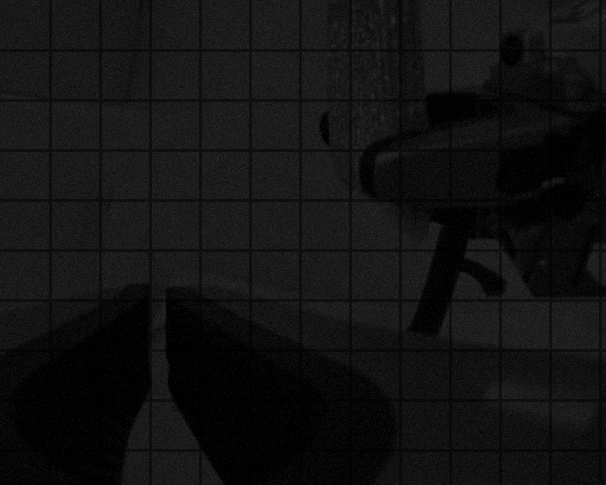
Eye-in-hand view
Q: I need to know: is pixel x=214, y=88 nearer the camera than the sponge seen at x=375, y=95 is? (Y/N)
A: N
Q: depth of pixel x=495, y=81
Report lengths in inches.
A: 8.3 in
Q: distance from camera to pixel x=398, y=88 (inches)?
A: 5.9 in
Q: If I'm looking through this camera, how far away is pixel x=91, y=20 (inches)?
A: 11.5 in
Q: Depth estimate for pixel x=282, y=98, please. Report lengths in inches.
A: 19.8 in
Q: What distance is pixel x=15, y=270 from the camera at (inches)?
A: 6.6 in
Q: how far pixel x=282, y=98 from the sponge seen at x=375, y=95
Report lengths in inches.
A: 14.9 in
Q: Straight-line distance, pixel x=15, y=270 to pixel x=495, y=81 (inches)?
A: 12.1 in
